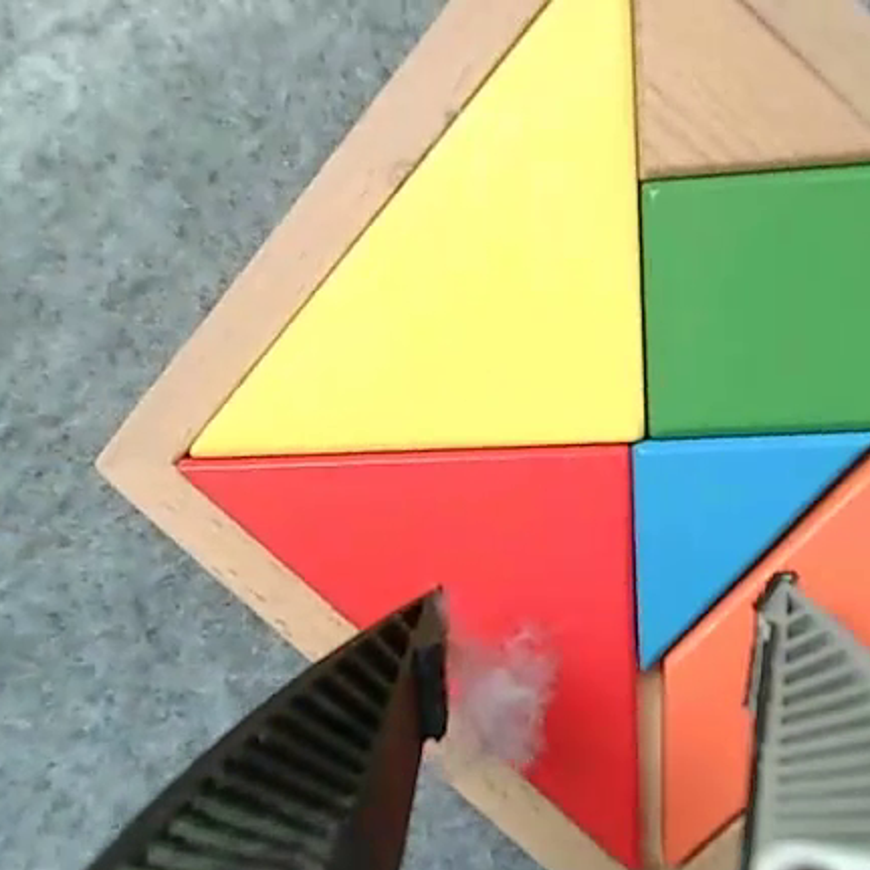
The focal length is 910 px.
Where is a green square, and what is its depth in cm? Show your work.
Position in the image: (774, 271)
Endpoints: (773, 173), (781, 431)
Apparent size = sqrt((781 - 773)^2 + (431 - 173)^2) = 258 px
Actual size: about 3.5 cm
Depth = focal length * actual size / apparent size = 910 * 3.5 / 258 = 12.3 cm
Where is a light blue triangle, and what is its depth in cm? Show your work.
Position in the image: (715, 499)
Endpoints: (649, 441), (761, 554)
Apparent size = sqrt((761 - 649)^2 + (554 - 441)^2) = 159 px
Actual size: about 2.3 cm
Depth = focal length * actual size / apparent size = 910 * 2.3 / 159 = 13.2 cm
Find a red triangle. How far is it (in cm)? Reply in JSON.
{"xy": [523, 529], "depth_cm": 13.4}
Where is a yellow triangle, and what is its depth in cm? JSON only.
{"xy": [479, 321], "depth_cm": 13.0}
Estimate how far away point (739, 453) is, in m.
0.129
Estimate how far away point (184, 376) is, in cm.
13.6
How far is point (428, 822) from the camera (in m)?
0.154
